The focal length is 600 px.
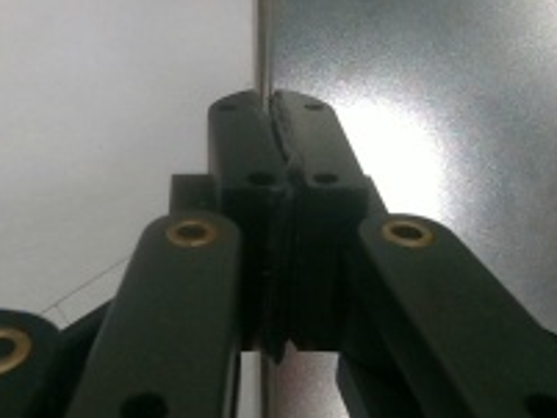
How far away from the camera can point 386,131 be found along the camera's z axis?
10.9cm

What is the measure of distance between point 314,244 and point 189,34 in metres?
0.208

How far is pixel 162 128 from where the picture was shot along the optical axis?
23.0 cm

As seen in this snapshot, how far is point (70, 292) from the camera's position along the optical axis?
186 mm

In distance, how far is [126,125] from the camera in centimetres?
22.7

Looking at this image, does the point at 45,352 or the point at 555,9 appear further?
the point at 555,9

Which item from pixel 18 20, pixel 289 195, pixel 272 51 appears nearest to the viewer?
pixel 289 195

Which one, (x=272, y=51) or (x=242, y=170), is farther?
(x=272, y=51)

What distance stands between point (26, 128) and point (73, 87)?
28mm

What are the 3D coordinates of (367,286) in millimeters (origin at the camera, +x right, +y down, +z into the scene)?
(10, 9, 69)

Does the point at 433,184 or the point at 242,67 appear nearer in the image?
the point at 433,184

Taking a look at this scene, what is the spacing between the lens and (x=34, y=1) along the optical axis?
0.854 ft

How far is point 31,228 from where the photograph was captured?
19.6 centimetres

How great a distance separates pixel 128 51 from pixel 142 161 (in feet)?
0.201

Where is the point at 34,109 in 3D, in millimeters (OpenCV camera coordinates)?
(-95, -39, 225)

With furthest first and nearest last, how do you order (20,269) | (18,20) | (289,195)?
1. (18,20)
2. (20,269)
3. (289,195)

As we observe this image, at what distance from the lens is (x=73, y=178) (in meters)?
0.210

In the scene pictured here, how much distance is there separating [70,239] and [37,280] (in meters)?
0.018

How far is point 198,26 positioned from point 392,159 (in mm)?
182

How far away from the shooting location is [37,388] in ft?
0.170

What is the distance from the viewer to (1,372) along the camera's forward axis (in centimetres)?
5.3

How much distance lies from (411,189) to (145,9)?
0.199 meters

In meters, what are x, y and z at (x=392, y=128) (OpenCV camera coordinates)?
(0.020, -0.014, 0.109)
